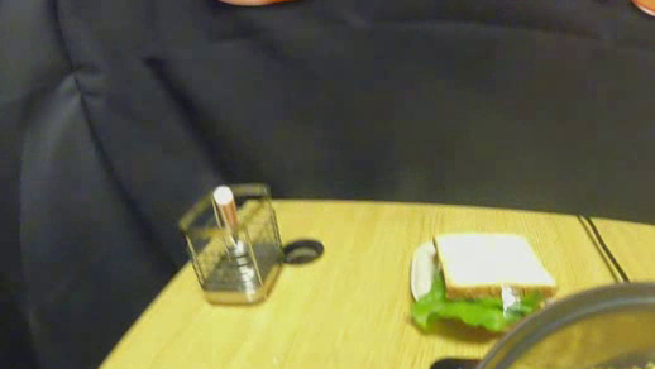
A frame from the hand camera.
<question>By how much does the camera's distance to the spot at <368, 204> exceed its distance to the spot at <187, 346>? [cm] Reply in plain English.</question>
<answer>The distance from the camera to the spot at <368, 204> exceeds that to the spot at <187, 346> by 22.5 centimetres.</answer>
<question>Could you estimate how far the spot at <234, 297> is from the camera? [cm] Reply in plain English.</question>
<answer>The spot at <234, 297> has a depth from the camera of 38.9 centimetres.</answer>
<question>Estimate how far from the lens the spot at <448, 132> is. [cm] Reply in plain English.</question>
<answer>The spot at <448, 132> sits 49.1 centimetres from the camera.</answer>
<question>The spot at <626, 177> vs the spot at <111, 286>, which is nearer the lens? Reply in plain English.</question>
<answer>Between the spot at <111, 286> and the spot at <626, 177>, the nearer to the camera turns out to be the spot at <626, 177>.</answer>
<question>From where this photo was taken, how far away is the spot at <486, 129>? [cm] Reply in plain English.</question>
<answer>The range from the camera to the spot at <486, 129> is 47.4 centimetres.</answer>
